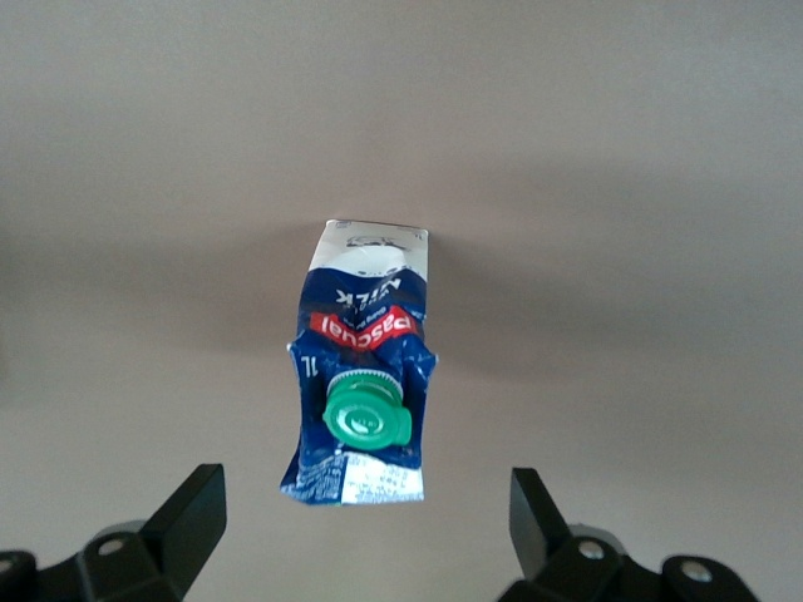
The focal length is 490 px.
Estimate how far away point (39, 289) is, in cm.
38.5
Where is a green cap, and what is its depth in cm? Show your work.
Location: (366, 417)
Edges: (326, 409), (407, 409)
Apparent span = 407 − 326 = 81 px
Real span ≈ 3.2 cm
Distance from the camera = focal length × real span / apparent span = 490 × 3.2 / 81 = 19.4 cm
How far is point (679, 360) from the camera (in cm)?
40.4
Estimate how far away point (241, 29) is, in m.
0.307
